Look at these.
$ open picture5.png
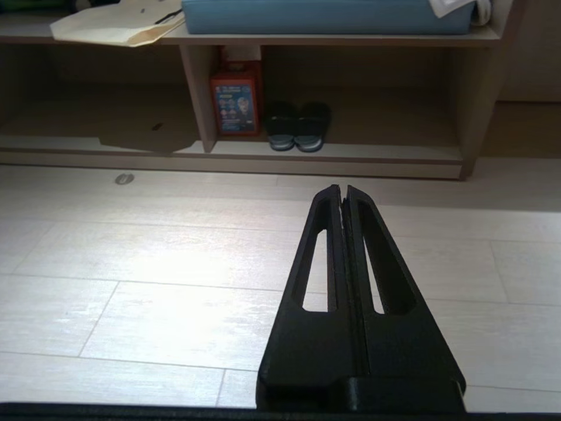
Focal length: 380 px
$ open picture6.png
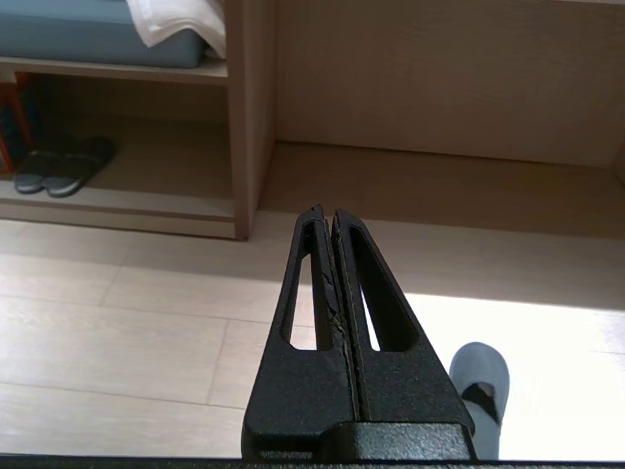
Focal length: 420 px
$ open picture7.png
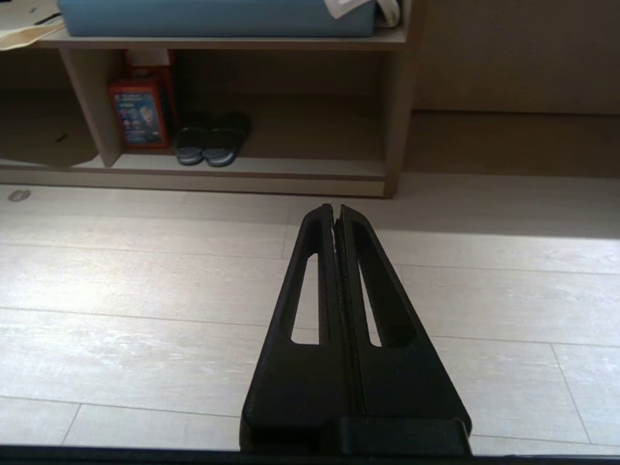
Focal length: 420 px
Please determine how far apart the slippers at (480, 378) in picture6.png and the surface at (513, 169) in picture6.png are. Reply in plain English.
The direct distance between the slippers at (480, 378) in picture6.png and the surface at (513, 169) in picture6.png works out to 0.893 meters.
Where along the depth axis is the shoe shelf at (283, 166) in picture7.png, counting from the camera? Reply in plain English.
The distance between the camera and the shoe shelf at (283, 166) in picture7.png comes out to 1.190 meters.
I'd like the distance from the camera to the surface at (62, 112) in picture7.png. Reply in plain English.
Relative to the camera, the surface at (62, 112) in picture7.png sits at a depth of 1.420 meters.
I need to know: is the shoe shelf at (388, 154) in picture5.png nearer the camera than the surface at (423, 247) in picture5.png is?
No.
